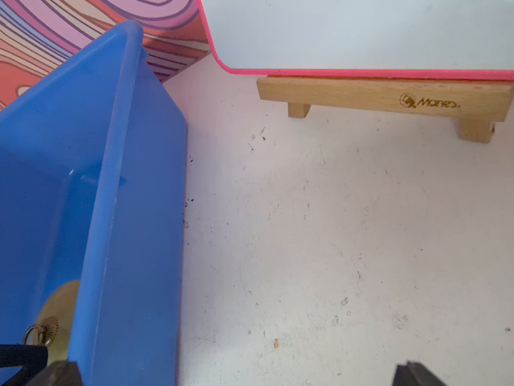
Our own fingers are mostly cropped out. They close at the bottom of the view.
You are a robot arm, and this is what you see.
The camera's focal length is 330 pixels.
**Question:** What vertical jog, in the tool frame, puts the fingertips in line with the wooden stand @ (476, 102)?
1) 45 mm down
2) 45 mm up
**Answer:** 2) 45 mm up

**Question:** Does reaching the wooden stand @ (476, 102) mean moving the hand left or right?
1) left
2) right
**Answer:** 2) right

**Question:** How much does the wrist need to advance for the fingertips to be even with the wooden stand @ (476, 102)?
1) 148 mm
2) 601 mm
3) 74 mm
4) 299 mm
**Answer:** 1) 148 mm

